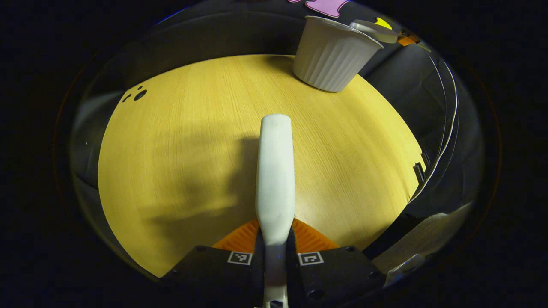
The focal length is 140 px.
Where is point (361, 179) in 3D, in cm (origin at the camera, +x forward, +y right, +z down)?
(20.9, 15.9, 4.6)

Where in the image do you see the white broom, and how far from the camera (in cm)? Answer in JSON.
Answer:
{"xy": [275, 171], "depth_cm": 11.2}

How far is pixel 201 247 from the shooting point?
0.065 m

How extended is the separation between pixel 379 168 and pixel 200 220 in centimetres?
33.8

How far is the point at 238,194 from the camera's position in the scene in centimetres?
16.8

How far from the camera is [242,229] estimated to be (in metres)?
0.106

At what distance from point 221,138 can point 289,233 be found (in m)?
0.170

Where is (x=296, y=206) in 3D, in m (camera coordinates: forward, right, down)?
(0.175, 0.032, 0.078)

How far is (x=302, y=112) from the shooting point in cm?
24.2

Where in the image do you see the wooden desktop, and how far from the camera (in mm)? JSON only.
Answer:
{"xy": [180, 149], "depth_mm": 176}

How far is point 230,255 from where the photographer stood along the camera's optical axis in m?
0.062

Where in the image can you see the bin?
[331,56]

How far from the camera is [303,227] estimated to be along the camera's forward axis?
0.109 m

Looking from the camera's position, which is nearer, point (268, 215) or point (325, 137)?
point (268, 215)

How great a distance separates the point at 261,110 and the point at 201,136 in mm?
113

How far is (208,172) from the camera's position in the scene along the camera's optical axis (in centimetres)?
17.3

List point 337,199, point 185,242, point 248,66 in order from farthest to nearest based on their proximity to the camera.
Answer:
1. point 248,66
2. point 337,199
3. point 185,242

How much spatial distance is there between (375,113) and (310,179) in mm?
327

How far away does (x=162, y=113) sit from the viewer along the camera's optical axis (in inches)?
7.59

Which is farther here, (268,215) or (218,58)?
(218,58)

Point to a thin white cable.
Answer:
[451, 129]
